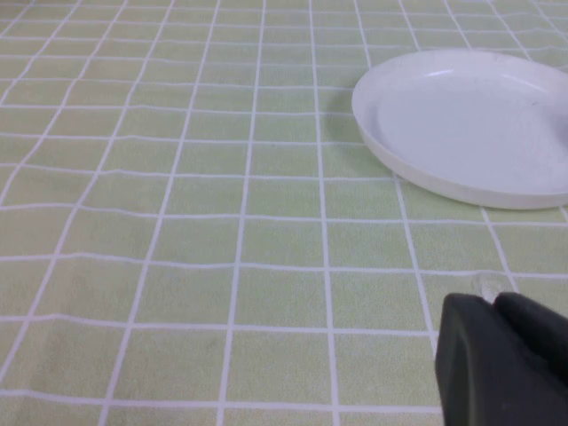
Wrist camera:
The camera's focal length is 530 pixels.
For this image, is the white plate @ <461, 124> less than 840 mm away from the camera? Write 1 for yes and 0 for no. 1
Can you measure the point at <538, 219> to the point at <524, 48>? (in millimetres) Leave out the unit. 245
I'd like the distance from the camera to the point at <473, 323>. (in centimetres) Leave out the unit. 9.5
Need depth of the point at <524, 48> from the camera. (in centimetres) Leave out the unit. 49.0
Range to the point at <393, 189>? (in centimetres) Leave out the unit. 33.7
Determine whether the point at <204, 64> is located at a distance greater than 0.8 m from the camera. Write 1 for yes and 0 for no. 0
